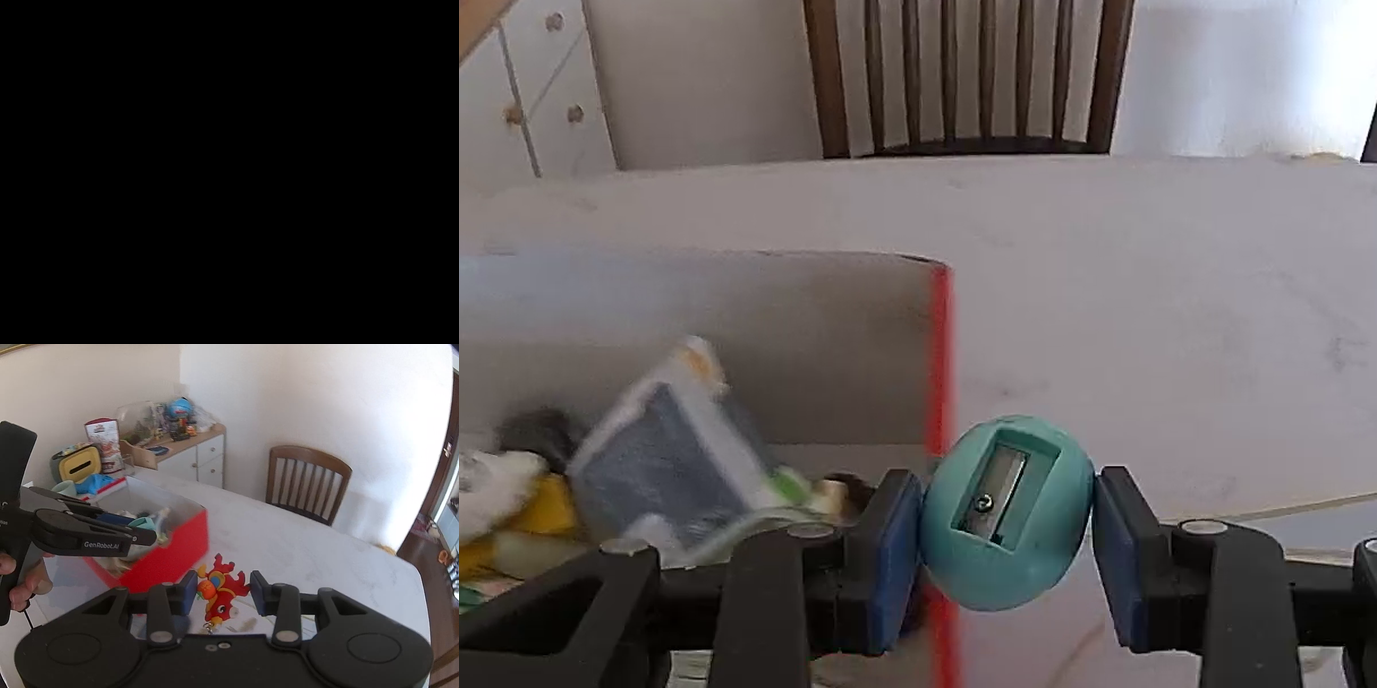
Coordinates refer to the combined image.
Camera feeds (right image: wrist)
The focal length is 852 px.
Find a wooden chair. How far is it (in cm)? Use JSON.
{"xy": [971, 32], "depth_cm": 114.8}
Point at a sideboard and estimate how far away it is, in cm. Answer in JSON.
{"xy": [482, 66], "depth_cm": 73.0}
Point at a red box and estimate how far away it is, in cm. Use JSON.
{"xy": [945, 371], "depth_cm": 27.9}
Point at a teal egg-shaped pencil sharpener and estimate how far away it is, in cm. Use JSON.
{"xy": [1007, 514], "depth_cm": 14.0}
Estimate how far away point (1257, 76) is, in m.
1.33
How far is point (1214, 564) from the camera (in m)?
0.10
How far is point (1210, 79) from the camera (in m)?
1.32
